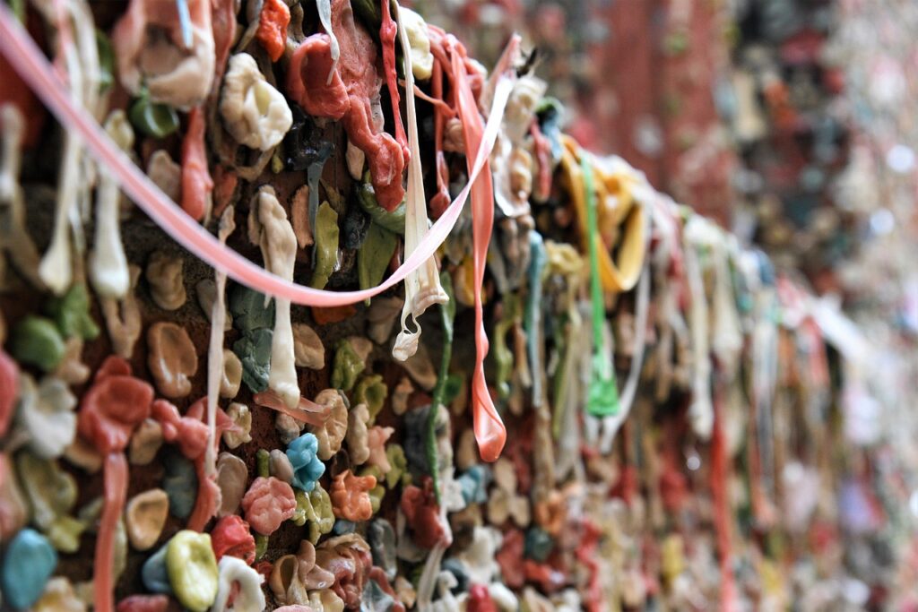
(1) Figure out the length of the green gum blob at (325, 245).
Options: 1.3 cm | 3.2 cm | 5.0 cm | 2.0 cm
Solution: 3.2 cm
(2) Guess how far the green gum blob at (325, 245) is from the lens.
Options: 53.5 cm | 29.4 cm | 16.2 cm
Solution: 53.5 cm
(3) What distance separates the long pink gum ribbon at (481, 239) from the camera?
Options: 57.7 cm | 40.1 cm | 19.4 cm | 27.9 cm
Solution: 57.7 cm
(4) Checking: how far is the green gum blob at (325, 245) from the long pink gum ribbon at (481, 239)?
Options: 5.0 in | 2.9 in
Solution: 2.9 in
